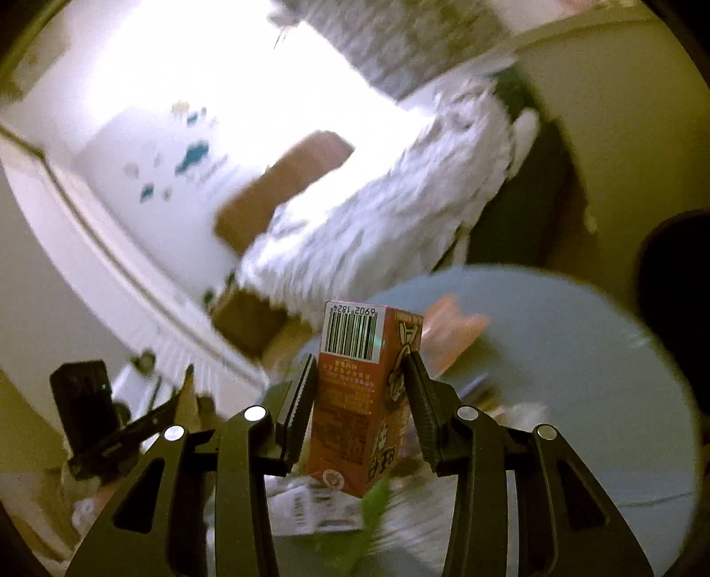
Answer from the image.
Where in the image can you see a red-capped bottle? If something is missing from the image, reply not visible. not visible
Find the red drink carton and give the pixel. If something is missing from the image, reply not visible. x=360, y=400
